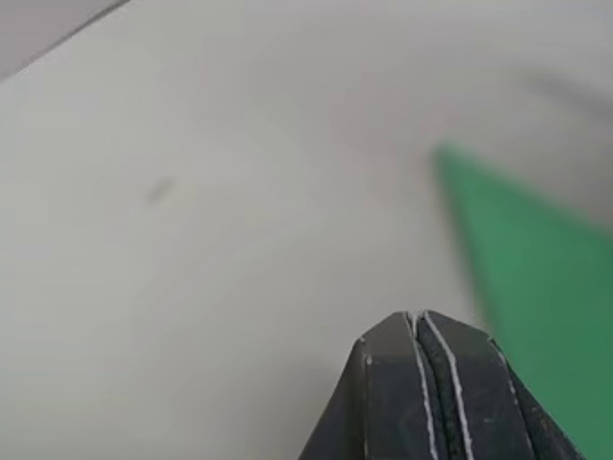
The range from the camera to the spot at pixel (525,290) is 6 inches.
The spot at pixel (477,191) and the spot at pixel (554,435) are 4 inches apart.
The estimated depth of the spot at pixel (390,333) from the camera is 3 inches.
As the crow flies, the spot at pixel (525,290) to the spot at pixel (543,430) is 3 inches.
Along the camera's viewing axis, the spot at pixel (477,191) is 7 inches out.
